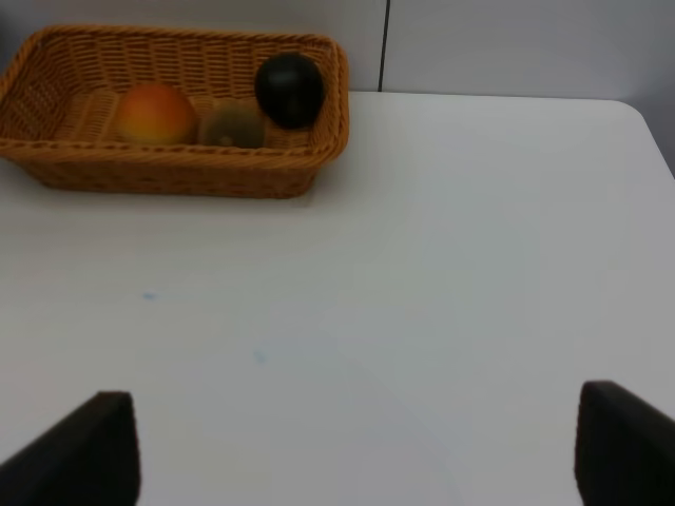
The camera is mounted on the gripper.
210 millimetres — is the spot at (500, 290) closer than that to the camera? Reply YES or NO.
NO.

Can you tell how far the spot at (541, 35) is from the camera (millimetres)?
564

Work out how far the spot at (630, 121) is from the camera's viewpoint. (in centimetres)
59.2

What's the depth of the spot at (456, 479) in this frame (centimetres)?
35.8

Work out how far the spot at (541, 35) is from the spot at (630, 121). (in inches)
4.7

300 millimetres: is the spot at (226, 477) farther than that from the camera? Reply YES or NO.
YES.

